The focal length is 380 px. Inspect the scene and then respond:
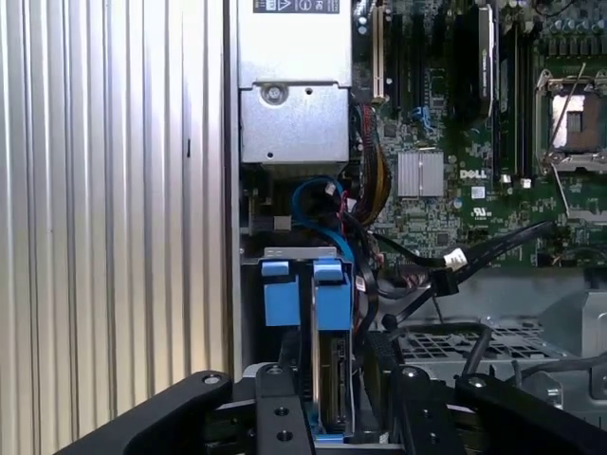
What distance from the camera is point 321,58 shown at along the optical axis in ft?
0.701

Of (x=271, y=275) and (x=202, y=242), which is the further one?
(x=202, y=242)

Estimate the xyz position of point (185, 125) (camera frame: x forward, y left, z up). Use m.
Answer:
(0.378, 0.120, 0.107)

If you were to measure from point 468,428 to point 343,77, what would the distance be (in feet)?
0.601

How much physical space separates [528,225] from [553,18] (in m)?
0.197

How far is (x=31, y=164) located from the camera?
0.377 meters

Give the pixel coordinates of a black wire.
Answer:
(444,276)

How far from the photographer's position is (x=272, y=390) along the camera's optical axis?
0.100 meters

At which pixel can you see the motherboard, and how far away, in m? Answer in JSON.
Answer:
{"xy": [494, 180], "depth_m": 0.362}

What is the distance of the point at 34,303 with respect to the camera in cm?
38.4

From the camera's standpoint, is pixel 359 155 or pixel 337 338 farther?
pixel 359 155

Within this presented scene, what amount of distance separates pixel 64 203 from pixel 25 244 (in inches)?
2.33

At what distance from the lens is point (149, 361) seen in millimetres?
384

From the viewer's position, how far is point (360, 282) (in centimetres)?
26.7

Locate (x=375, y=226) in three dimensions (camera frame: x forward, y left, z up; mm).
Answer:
(362, -68, 5)

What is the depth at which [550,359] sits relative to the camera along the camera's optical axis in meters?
0.289

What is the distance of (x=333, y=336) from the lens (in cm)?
22.3

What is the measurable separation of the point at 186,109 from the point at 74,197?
5.72 inches

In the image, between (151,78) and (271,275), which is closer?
(271,275)
